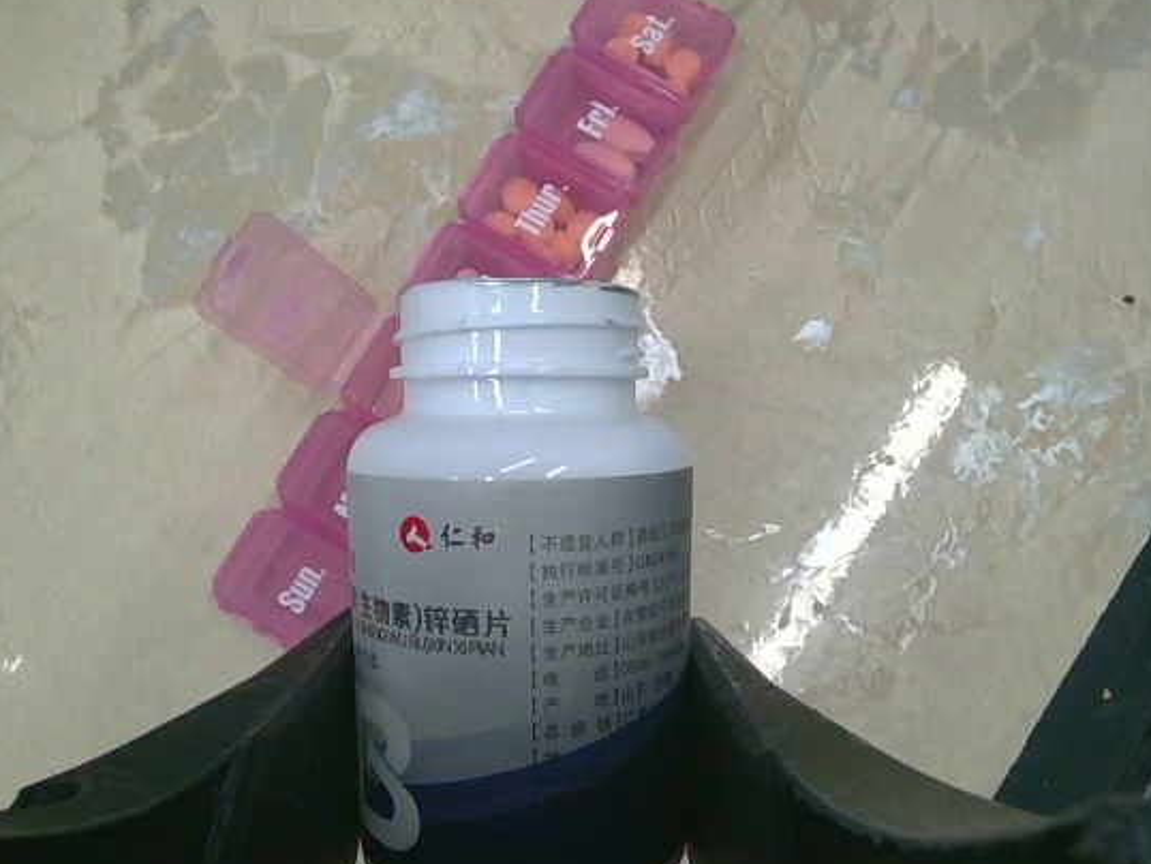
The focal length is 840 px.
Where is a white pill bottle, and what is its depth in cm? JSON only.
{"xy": [520, 505], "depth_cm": 10.1}
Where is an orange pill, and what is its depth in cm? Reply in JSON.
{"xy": [520, 193], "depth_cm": 21.8}
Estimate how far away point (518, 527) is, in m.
0.101
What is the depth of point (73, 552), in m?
0.225
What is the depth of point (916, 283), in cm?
23.5
